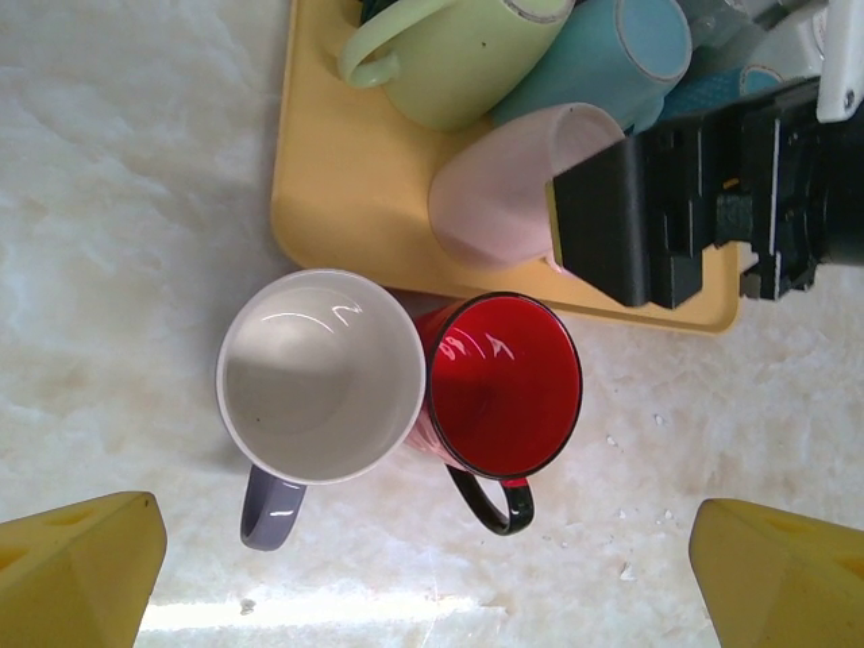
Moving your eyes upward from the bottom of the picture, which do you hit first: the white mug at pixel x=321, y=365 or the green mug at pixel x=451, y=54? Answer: The white mug.
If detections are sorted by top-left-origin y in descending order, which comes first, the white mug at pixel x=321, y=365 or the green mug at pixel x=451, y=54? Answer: The white mug.
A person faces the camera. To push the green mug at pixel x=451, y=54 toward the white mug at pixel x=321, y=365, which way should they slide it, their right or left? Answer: Right.
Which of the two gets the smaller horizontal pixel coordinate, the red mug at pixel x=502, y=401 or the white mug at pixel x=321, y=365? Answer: The white mug.
